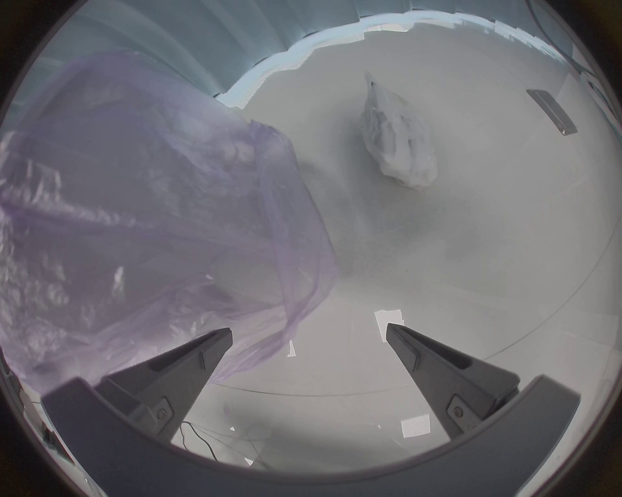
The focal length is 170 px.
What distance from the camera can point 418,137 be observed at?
5.38 inches

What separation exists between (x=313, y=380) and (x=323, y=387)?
0.054 ft

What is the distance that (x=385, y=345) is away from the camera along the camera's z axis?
161 mm

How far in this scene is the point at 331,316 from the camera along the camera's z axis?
19.0 centimetres

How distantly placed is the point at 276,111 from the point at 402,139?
0.30 meters

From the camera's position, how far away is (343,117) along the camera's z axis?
0.727 feet

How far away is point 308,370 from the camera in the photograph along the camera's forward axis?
19.1cm

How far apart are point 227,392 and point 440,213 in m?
0.46

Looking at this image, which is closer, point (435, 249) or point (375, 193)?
point (435, 249)

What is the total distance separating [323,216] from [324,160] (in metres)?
0.09

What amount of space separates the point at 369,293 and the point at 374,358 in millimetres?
77

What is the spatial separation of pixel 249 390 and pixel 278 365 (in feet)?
0.33

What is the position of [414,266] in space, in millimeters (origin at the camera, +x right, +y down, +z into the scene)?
(111, 20, 161)

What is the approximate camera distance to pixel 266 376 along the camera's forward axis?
0.21 meters

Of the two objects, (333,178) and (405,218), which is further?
(333,178)

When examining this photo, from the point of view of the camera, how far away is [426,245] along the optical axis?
0.16 m

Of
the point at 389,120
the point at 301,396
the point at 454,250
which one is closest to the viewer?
the point at 389,120

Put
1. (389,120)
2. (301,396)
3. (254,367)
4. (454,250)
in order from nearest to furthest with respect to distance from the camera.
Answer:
(389,120) < (454,250) < (301,396) < (254,367)

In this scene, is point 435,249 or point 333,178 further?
point 333,178

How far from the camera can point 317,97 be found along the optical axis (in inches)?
9.88

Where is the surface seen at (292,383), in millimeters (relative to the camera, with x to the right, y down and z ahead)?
(-27, 192, 197)

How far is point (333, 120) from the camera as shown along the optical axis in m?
0.23

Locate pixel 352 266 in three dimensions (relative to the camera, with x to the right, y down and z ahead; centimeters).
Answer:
(4.8, 2.2, 18.9)
